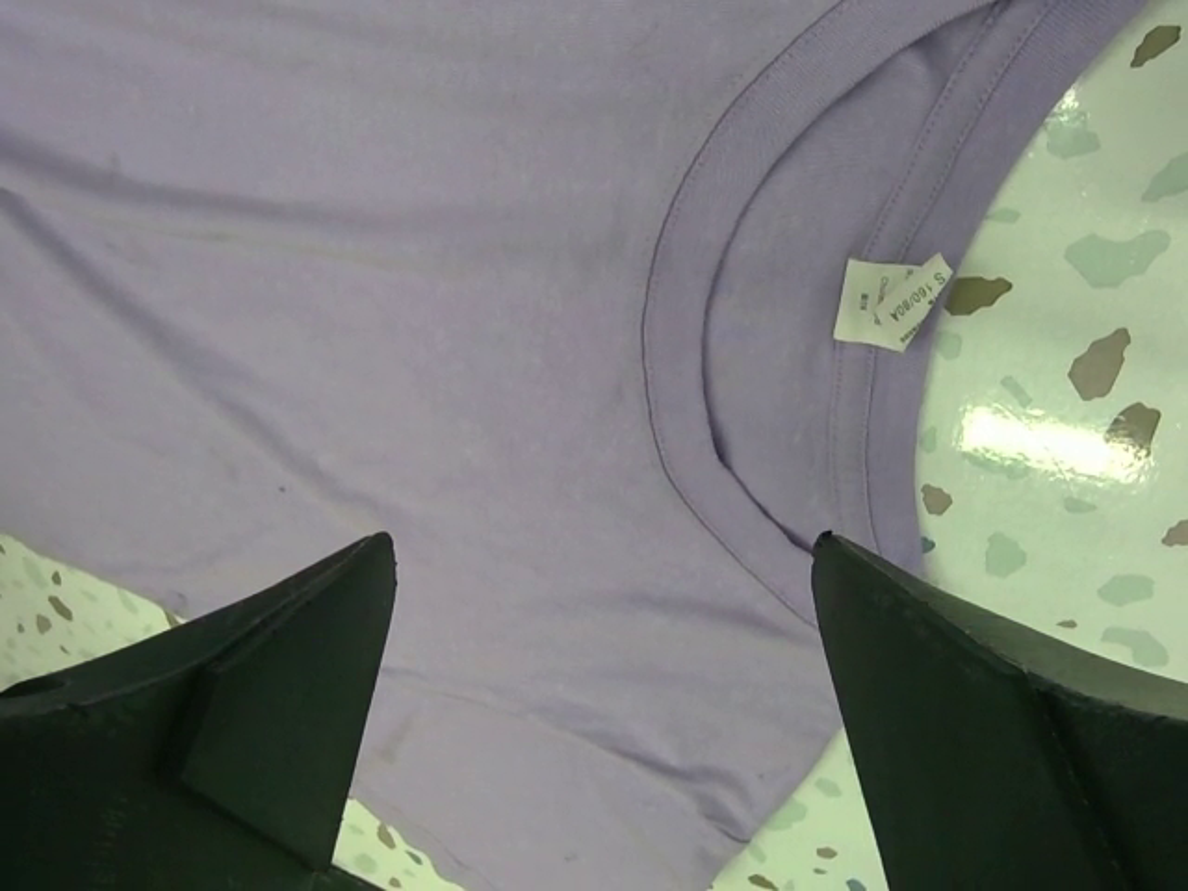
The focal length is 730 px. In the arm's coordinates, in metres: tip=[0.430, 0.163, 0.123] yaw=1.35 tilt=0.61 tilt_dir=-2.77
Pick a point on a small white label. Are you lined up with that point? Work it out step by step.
Small white label: at (888, 297)
Going straight down, the gripper lands at: (724, 397)
Offset right in the picture ~ 0.047 m
Offset up in the picture ~ 0.036 m
Picture right, in the arm's axes = (cos(yaw), sin(yaw)) = (cos(1.35), sin(1.35)) = (0.219, 0.976)
Picture up, in the arm's axes = (-sin(yaw), cos(yaw)) = (-0.976, 0.219)
Move = offset right * picture right + offset up * picture up = 0.047 * (0.219, 0.976) + 0.036 * (-0.976, 0.219) = (-0.025, 0.054) m
Goal = tip + move = (0.430, 0.163) + (-0.025, 0.054) = (0.405, 0.217) m
Length of the move = sqrt((-0.025)**2 + 0.054**2) = 0.060 m
Lined up (within 0.02 m)? 0.060 >= 0.02, so no
